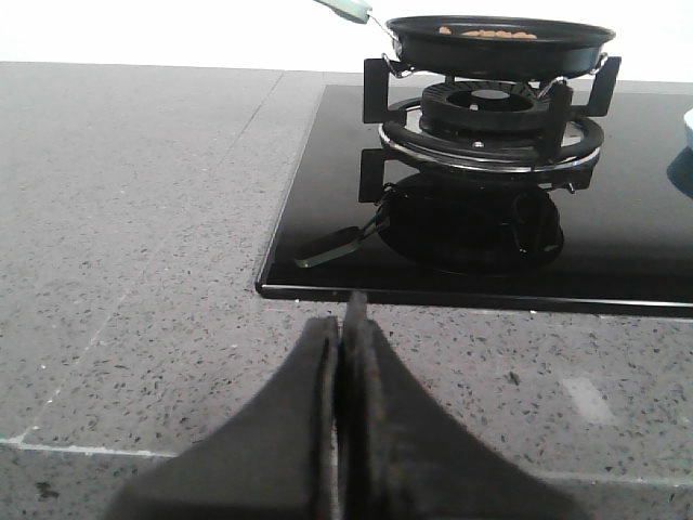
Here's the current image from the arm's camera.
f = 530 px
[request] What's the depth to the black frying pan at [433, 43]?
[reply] 36 cm
